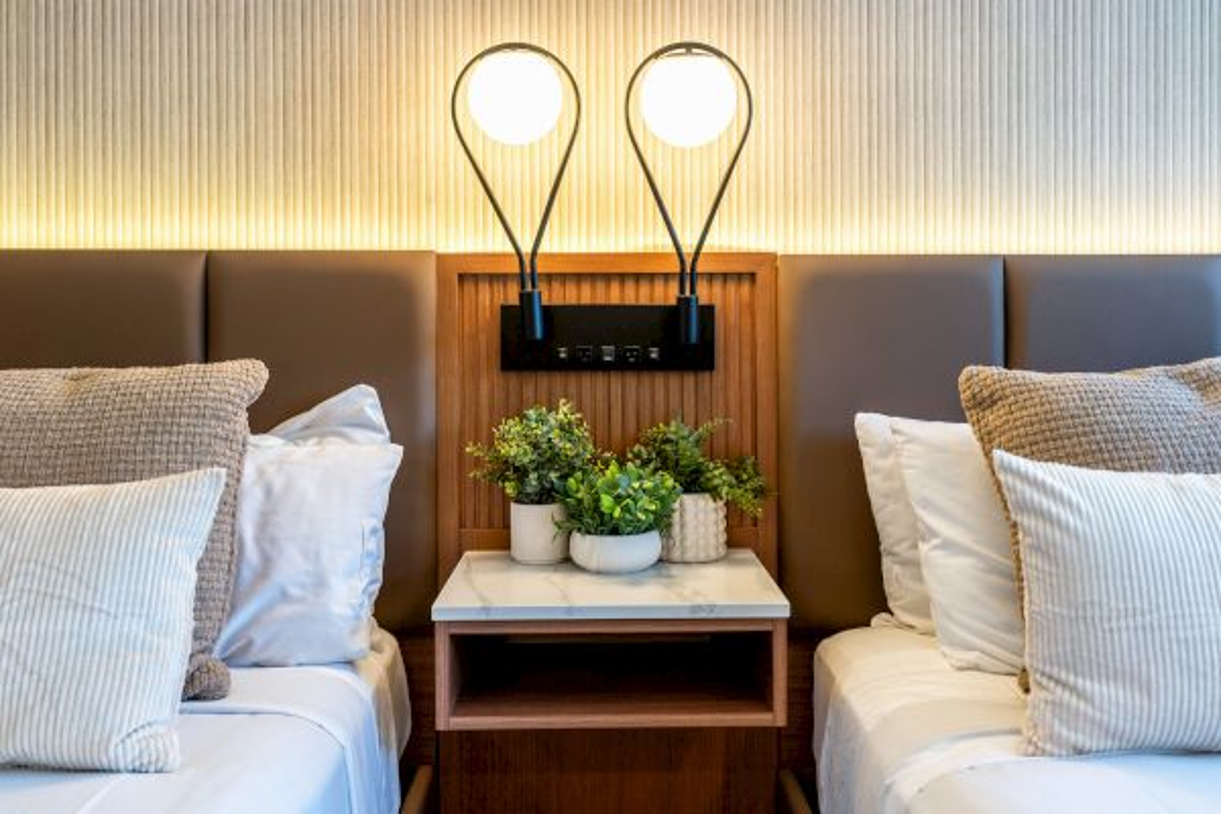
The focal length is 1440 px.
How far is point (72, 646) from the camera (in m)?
1.635
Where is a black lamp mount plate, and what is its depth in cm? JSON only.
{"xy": [607, 338], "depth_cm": 221.7}
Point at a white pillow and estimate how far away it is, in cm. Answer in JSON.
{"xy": [312, 536], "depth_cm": 195.9}
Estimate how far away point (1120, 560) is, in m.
1.682
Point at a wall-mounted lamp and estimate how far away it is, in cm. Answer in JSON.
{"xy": [688, 123], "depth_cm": 216.1}
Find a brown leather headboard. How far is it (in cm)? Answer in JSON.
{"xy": [851, 375], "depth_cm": 218.4}
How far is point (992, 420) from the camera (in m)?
1.913
